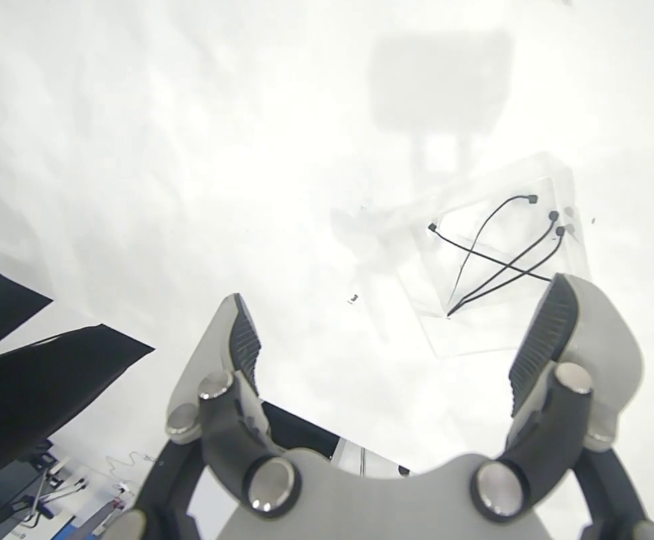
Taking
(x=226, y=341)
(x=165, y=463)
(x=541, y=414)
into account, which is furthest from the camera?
(x=226, y=341)

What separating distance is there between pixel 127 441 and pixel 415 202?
3.342 meters

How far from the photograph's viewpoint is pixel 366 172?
184 mm

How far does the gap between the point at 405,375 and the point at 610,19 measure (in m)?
0.254

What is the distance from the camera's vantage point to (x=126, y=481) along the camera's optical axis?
3.196 meters

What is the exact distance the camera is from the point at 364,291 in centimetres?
23.0

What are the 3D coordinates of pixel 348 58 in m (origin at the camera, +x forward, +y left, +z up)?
(0.159, -0.013, 0.111)

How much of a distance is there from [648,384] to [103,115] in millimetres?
426

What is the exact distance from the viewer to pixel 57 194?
325 mm

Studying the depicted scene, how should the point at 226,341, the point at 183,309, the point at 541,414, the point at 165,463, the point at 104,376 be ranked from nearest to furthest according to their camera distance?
the point at 541,414 → the point at 165,463 → the point at 226,341 → the point at 183,309 → the point at 104,376

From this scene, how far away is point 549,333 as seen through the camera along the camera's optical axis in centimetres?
7.8

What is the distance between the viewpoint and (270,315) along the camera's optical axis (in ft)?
0.955

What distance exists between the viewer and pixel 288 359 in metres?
0.314

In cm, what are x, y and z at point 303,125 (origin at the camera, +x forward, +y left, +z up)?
(18.9, 1.2, 8.7)

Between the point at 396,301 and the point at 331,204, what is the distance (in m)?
0.085

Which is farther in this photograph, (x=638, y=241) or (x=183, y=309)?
(x=183, y=309)

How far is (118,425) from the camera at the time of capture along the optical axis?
8.782 feet

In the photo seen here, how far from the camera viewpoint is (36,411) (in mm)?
711

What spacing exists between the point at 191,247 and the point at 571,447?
0.289 metres

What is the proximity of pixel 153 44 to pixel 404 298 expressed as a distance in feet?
0.734

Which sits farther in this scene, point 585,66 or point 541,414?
point 585,66

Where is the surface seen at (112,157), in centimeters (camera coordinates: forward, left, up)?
(27.3, 15.9, 8.6)

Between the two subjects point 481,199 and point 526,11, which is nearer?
point 526,11
